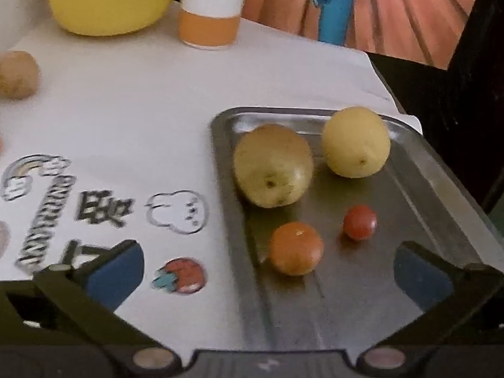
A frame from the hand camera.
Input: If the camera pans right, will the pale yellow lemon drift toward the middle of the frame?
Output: yes
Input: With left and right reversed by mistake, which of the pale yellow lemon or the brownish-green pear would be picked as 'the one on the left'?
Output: the pale yellow lemon
